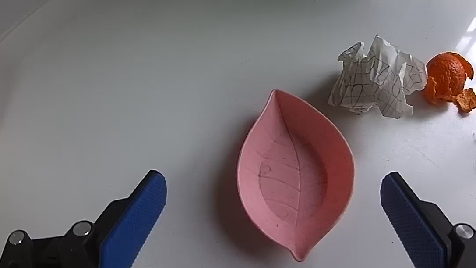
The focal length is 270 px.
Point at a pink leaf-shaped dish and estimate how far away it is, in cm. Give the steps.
Position in the image: (296, 177)
Endpoints: (245, 136), (343, 214)
Apparent size = sqrt((343 - 245)^2 + (214 - 136)^2) = 125 px
True size: about 6.9 cm
Depth = focal length * true size / apparent size = 270 * 6.9 / 125 = 14.9 cm
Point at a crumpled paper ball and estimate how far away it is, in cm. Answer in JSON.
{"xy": [377, 85], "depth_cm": 14.8}
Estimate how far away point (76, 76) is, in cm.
19.6
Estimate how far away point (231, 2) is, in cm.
24.9
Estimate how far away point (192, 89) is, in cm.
19.2
